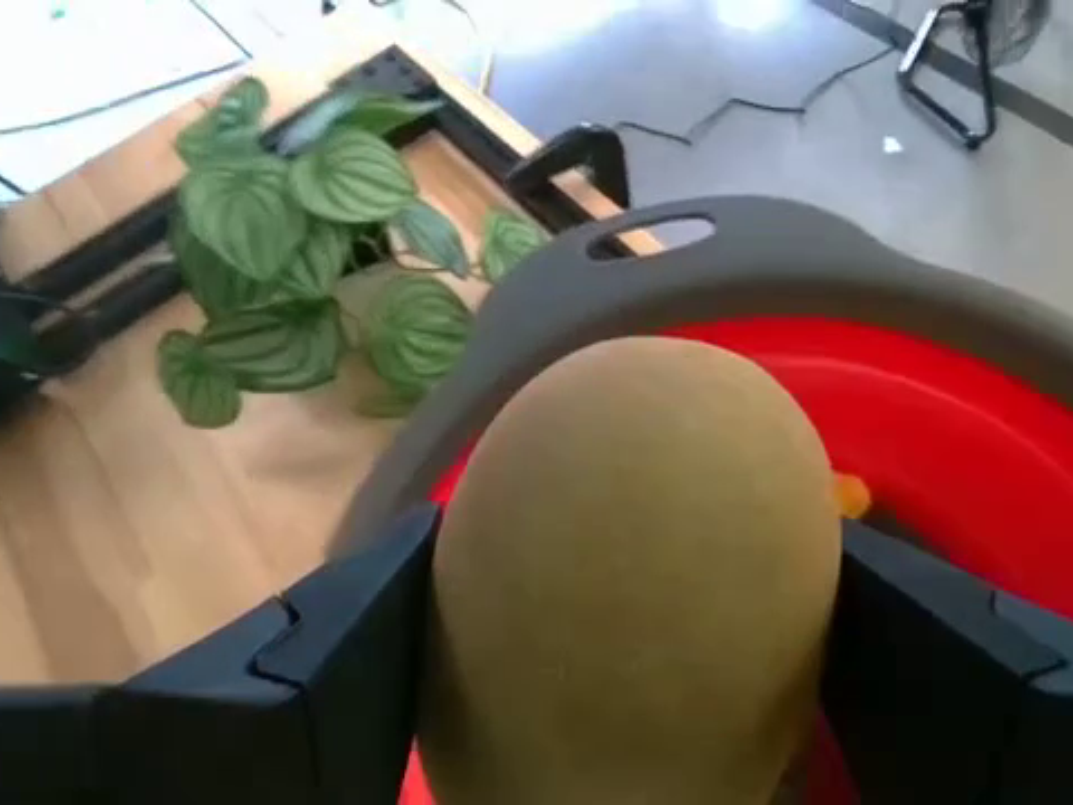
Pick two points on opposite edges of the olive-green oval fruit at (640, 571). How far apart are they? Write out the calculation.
Physical size ≈ 4.6 cm
Edge pixels: (434, 571), (837, 571)
Size in pixels = 837 - 434 = 403 px
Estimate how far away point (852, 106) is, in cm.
165.1
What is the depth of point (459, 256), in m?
0.386
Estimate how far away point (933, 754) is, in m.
0.070
